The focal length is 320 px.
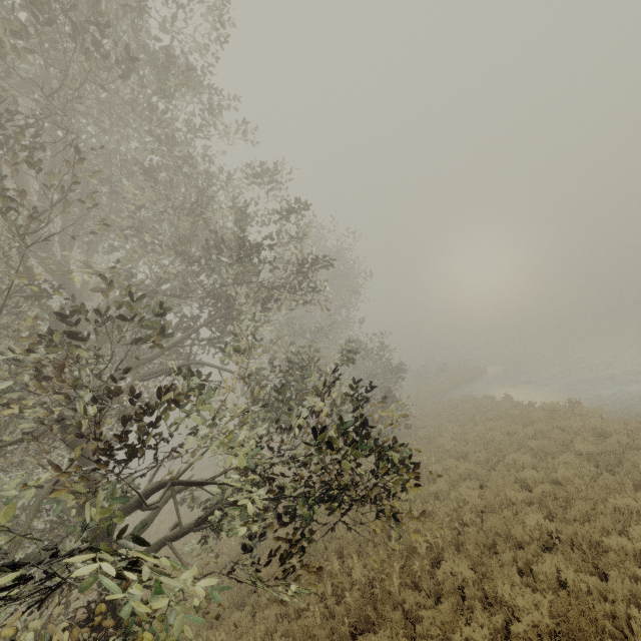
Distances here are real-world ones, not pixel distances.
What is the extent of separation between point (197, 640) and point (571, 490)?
9453mm

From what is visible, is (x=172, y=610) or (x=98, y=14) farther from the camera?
(x=98, y=14)

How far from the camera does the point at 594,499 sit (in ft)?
25.0

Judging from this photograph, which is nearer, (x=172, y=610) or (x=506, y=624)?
(x=172, y=610)

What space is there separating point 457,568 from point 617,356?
26707 mm

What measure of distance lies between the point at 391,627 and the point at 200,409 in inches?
228

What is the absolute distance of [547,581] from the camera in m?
6.09

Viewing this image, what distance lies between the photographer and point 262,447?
5469mm

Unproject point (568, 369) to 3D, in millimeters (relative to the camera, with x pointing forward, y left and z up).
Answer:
(25172, -19469, -3815)

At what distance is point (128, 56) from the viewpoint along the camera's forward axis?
5.01 m

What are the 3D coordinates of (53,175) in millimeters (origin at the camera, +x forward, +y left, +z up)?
(4066, 3387, 1836)

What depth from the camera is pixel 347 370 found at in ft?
67.9

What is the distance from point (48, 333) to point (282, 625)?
7.90m

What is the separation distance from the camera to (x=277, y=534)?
1125 cm

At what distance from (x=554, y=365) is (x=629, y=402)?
16230mm

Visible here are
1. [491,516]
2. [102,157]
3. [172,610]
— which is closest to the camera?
[172,610]

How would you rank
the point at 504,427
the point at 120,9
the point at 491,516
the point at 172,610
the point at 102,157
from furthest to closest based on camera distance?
the point at 504,427 → the point at 491,516 → the point at 102,157 → the point at 120,9 → the point at 172,610

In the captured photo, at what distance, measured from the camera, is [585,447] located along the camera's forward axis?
9.98 metres

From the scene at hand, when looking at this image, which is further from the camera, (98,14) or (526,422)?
(526,422)

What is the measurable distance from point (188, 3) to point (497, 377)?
113ft

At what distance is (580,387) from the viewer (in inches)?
747

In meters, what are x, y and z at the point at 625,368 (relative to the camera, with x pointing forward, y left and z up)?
(20.23, -19.25, -3.00)

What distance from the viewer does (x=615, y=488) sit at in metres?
7.77
